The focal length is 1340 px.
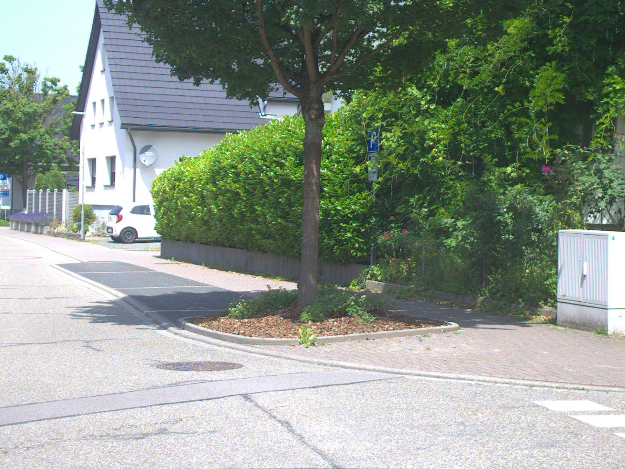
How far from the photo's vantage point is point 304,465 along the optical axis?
7.78 meters

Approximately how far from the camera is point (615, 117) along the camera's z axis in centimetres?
2011

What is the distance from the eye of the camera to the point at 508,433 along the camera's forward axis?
9.13 m

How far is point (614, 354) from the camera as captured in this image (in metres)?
13.8

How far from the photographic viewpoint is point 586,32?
20192mm

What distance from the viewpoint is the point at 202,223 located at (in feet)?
112

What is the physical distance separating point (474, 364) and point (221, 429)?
442 centimetres

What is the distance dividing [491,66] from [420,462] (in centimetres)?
1444

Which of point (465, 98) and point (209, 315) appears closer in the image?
point (209, 315)

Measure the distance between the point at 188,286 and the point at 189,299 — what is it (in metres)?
3.10

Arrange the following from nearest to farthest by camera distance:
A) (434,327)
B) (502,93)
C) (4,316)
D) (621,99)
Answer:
(434,327) < (4,316) < (621,99) < (502,93)

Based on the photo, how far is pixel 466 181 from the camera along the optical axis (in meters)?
21.9

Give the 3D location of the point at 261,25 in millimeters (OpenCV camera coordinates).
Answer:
(-596, -2446, 15739)

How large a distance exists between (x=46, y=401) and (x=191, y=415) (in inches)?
52.5

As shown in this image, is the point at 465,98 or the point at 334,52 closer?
the point at 334,52

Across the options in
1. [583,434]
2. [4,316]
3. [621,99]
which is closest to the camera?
[583,434]

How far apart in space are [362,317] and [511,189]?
271 inches

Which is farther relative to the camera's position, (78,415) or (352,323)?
(352,323)

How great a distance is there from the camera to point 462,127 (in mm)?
21602

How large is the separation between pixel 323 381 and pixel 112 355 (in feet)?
8.70

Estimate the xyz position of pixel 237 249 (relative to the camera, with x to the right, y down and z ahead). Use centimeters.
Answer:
(-179, 34, 3195)

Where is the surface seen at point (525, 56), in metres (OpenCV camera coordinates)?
(3.48, -2.87, 21.84)

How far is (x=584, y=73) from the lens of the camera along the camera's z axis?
2050cm
